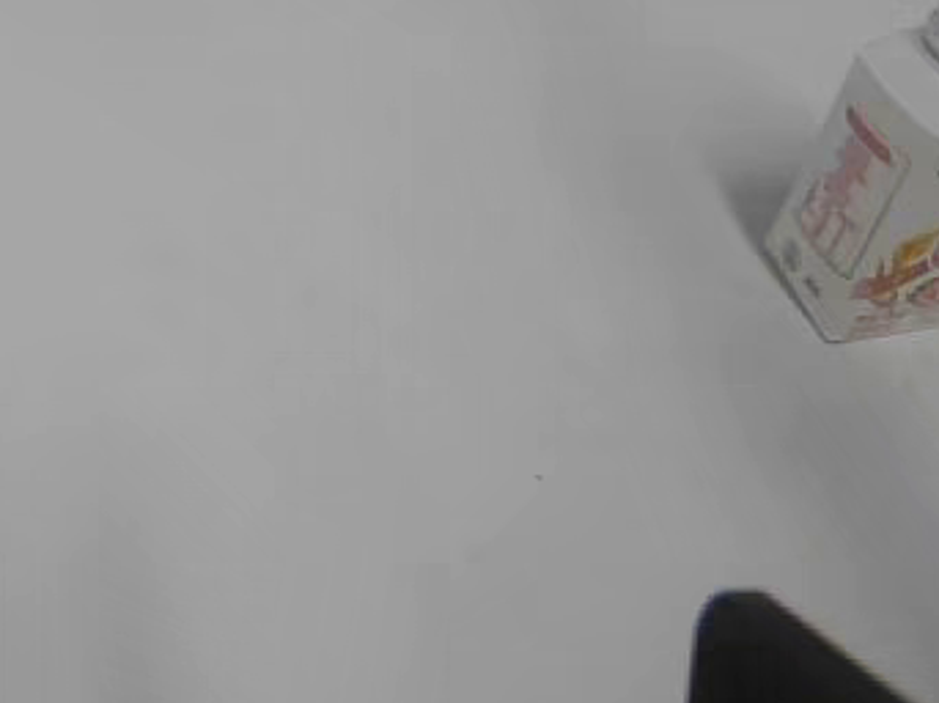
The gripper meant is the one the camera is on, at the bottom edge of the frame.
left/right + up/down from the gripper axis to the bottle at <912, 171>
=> right 0.193 metres, down 0.039 metres
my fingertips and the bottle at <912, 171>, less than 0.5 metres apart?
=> yes
